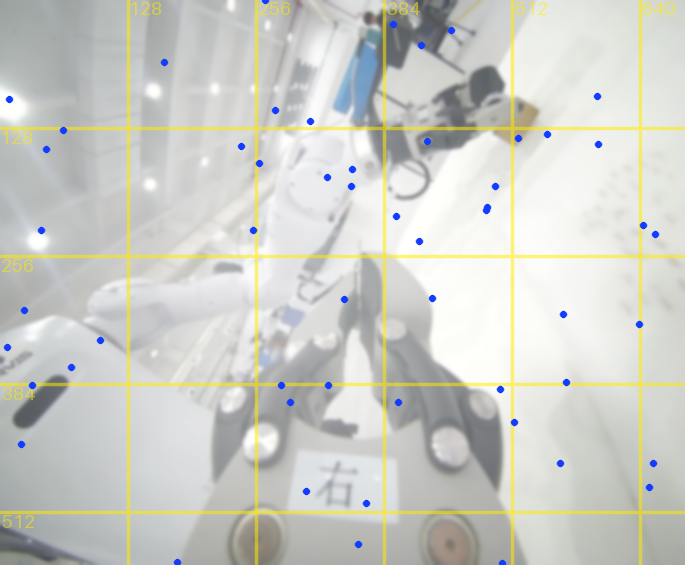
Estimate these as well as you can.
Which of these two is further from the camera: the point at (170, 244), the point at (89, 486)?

The point at (170, 244) sits farther back.

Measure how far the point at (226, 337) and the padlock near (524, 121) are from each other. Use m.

Looks like 5.72 meters.

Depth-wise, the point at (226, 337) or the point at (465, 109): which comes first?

Closer: the point at (465, 109)

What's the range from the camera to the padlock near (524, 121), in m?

It's roughly 0.28 meters from the lens.

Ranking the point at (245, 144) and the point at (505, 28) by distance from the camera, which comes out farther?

The point at (245, 144) is further away.

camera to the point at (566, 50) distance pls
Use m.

0.26 meters from the camera.

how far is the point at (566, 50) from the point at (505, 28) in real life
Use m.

Roughly 3.06 meters in a straight line.

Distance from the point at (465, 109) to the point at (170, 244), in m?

Roughly 5.46 meters.

